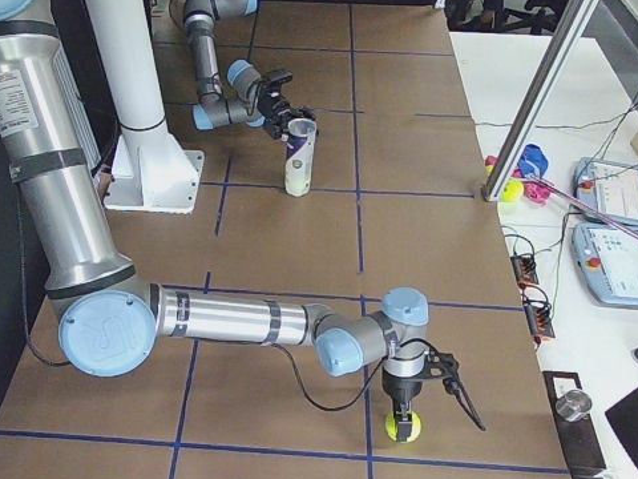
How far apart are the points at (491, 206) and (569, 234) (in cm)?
30.1
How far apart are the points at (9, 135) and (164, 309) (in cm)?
32.7
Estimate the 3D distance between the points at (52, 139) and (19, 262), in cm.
15.8
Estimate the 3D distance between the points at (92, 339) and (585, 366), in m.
1.211
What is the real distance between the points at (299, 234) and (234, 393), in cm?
50.5
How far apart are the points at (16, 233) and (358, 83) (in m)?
1.540
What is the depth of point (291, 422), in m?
1.052
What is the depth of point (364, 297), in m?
1.244
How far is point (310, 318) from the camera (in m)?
0.886
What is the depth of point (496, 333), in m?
1.186
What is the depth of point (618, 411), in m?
0.987
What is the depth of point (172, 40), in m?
1.971
